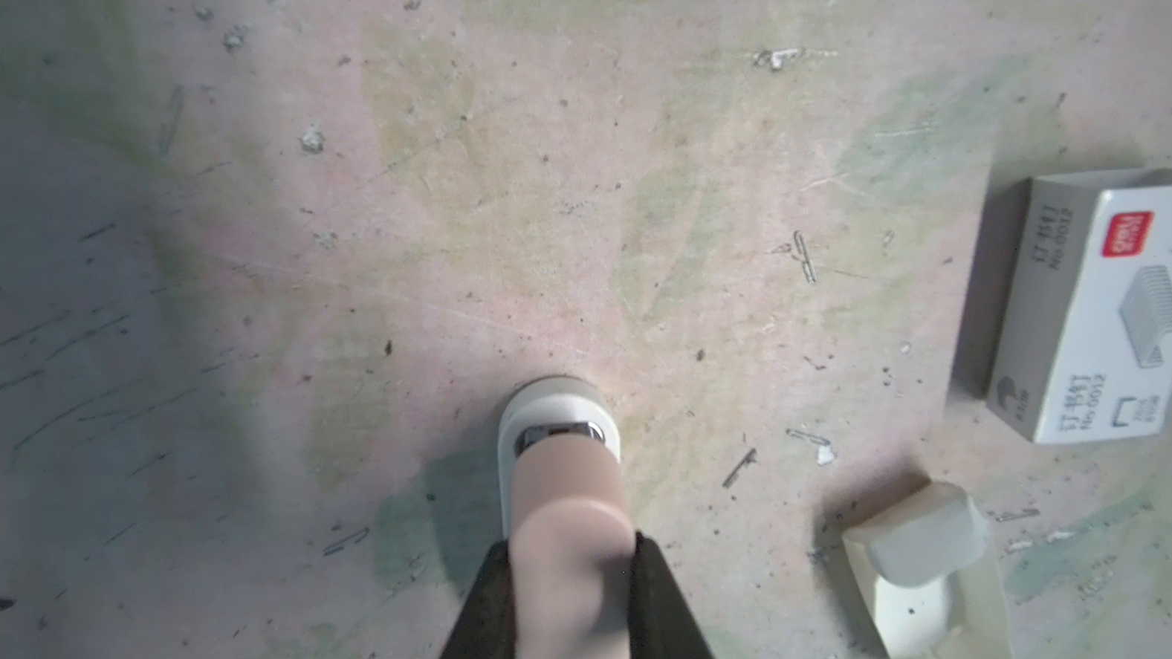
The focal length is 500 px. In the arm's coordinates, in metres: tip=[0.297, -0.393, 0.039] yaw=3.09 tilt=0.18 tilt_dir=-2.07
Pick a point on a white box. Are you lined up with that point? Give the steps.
White box: pixel (1111, 310)
Spot straight below the gripper: (566, 561)
Offset right in the picture ~ 0.115 m
Offset up in the picture ~ 0.038 m
Picture right, in the arm's axes = (cos(yaw), sin(yaw)) = (cos(3.09), sin(3.09)) = (-0.999, 0.052)
Picture up, in the arm's axes = (-sin(yaw), cos(yaw)) = (-0.052, -0.999)
Move = offset right * picture right + offset up * picture up = 0.115 * (-0.999, 0.052) + 0.038 * (-0.052, -0.999) = (-0.117, -0.032) m
Goal = tip + move = (0.297, -0.393) + (-0.117, -0.032) = (0.180, -0.425) m
Length of the move = sqrt((-0.117)**2 + (-0.032)**2) = 0.121 m
Lined up (within 0.02 m)? 0.121 >= 0.02, so no
